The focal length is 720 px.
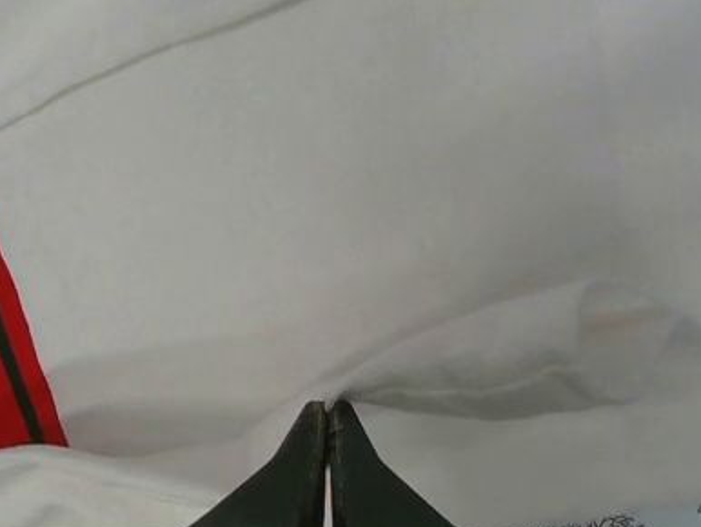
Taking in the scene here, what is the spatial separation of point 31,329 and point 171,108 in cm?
9.4

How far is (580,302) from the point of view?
18.1cm

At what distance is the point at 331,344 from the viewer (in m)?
0.214

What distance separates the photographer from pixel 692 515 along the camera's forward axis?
19.5 centimetres

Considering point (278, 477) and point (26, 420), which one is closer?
point (278, 477)

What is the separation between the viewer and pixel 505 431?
0.198 meters

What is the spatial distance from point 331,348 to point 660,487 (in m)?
0.099

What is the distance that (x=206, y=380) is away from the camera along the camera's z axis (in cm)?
22.8

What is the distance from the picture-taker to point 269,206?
0.211 meters

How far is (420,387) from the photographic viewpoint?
0.191 metres

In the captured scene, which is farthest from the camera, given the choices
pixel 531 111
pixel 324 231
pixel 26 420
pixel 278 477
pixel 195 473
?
pixel 26 420

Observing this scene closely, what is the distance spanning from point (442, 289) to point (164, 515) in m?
0.116

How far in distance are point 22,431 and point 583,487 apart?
0.635ft

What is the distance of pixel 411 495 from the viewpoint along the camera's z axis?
0.305ft

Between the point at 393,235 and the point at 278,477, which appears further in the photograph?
the point at 393,235

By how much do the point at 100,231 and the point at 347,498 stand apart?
0.538 ft

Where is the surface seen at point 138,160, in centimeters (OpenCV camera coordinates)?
(-6.5, -3.1, 21.9)

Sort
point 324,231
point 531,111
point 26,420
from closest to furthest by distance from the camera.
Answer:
point 531,111 < point 324,231 < point 26,420

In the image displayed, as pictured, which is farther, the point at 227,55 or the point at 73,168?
the point at 73,168

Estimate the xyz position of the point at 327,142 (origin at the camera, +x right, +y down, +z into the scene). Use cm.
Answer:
(-0.6, -3.3, 20.3)

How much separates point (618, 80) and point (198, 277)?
0.425ft

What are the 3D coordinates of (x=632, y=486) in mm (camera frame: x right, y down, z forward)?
(77, 61, 191)

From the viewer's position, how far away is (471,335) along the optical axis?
185 millimetres
